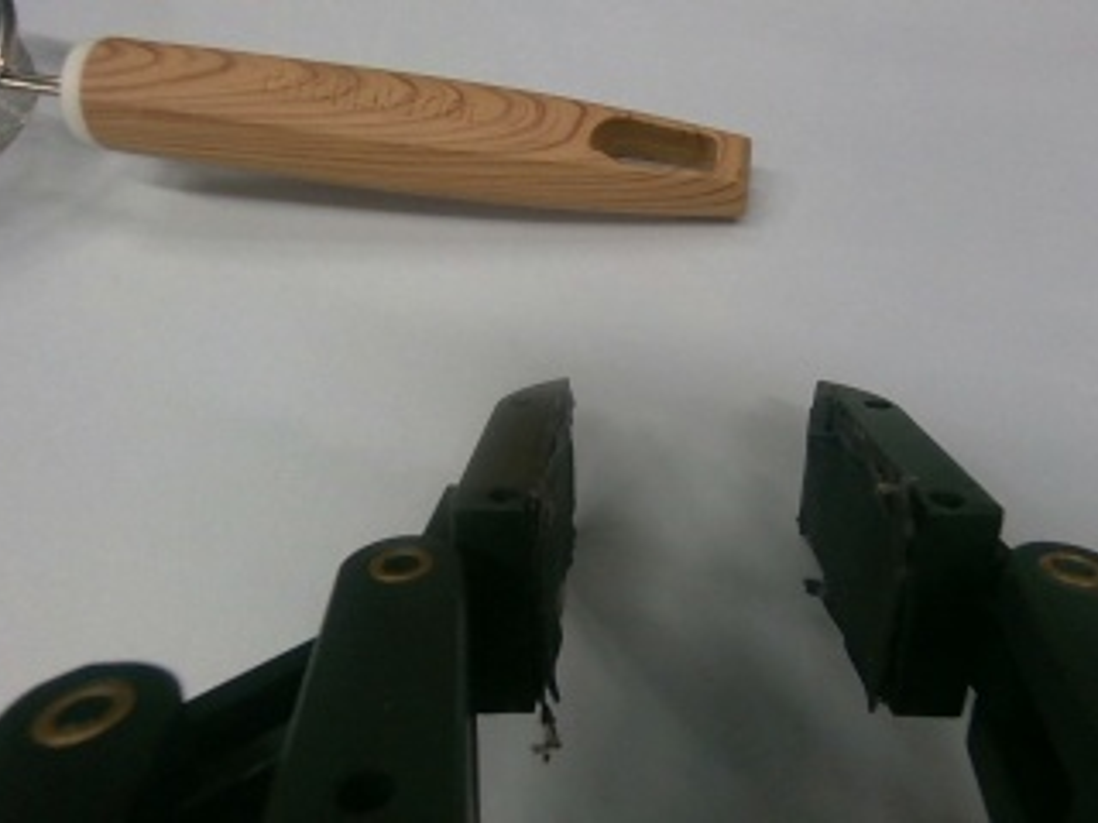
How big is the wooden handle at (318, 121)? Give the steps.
Actual size ≈ 12.1 cm
Edges: (65, 89), (746, 177)
Size in the image = √((746 − 65)² + (177 − 89)²) = 687 px
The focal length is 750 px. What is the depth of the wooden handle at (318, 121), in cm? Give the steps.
Depth = focal length × actual size / size in the image = 750 × 12.1 / 687 = 13.2 cm
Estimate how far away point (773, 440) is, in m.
0.121
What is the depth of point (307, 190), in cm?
15.2
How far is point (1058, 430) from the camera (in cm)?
12.1
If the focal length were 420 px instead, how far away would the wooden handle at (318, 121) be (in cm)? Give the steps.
Depth = focal length × actual size / size in the image = 420 × 12.1 / 687 = 7.4 cm
